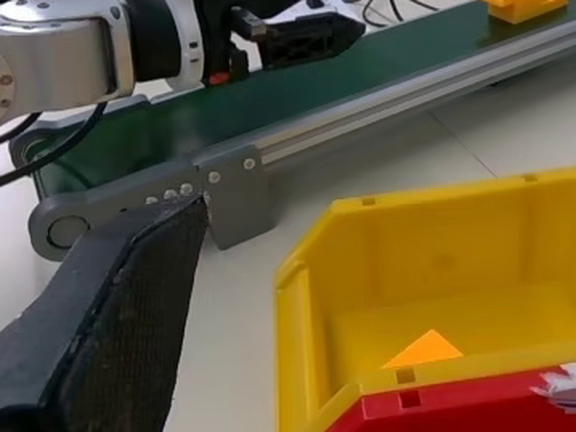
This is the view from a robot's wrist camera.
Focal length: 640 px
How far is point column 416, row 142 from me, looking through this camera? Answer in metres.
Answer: 0.500 metres
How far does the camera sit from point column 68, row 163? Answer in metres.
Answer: 0.402 metres
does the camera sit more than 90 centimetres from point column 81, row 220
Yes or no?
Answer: No
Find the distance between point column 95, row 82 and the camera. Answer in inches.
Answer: 13.4 inches
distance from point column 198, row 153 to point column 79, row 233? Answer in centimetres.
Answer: 8.2 centimetres
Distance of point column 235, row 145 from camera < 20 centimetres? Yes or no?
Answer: No
